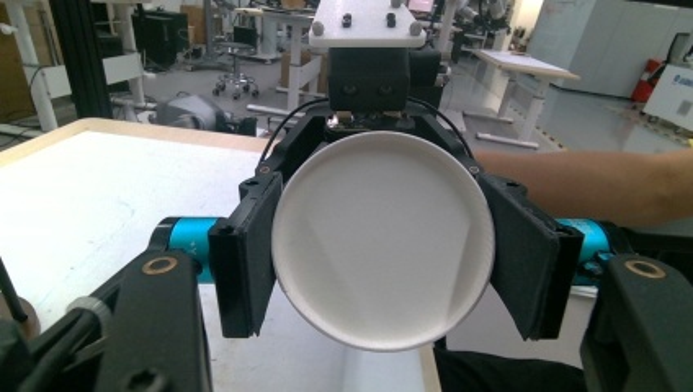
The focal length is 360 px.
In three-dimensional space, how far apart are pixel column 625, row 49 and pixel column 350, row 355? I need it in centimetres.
598.5 cm

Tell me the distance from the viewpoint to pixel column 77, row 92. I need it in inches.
45.1 in

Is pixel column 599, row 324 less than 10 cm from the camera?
Yes

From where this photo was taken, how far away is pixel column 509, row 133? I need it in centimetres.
323.0 cm

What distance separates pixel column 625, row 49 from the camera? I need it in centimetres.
458.3 cm

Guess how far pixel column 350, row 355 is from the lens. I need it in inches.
10.7 in

